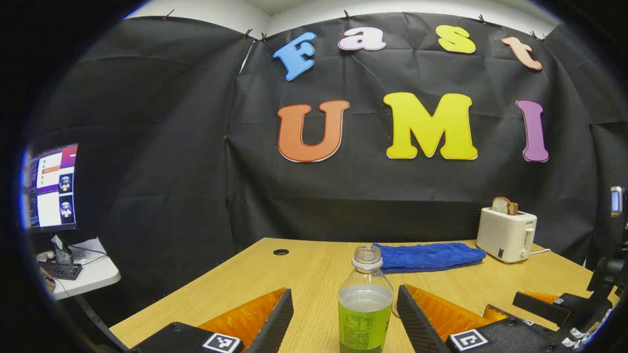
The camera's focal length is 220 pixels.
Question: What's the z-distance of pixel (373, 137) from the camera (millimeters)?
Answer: 684 mm

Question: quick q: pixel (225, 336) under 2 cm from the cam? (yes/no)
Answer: No

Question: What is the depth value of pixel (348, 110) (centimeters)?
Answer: 72.5 cm

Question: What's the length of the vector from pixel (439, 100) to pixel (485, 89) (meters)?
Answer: 0.239 m

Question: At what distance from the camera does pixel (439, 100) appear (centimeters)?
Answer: 60.4 cm

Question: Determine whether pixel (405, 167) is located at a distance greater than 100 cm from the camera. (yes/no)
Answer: No

